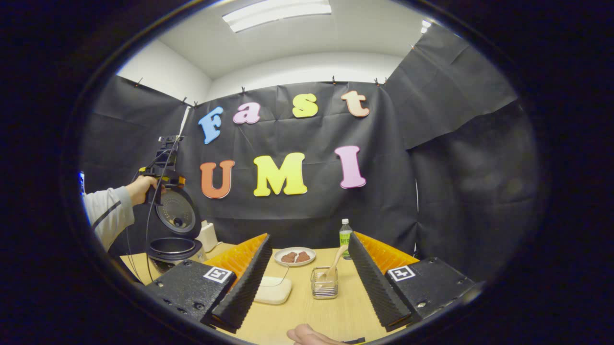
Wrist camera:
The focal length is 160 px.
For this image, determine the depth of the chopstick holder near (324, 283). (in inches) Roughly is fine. Looks like 13 inches.
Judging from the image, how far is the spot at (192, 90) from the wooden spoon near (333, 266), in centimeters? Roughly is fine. Around 274 centimeters, point to point.
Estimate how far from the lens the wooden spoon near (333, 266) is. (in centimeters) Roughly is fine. Maybe 39 centimeters.
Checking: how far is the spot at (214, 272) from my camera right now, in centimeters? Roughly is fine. I'd estimate 6 centimeters.
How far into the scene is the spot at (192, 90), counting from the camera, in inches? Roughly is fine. The depth is 57 inches.
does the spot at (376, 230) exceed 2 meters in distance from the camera no
